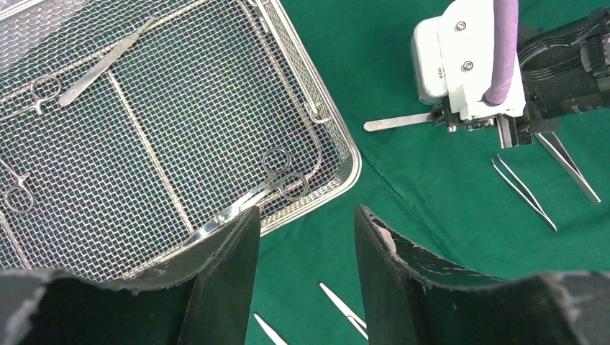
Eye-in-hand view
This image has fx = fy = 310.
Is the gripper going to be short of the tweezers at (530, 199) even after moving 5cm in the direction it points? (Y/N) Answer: Y.
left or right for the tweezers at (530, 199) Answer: Right.
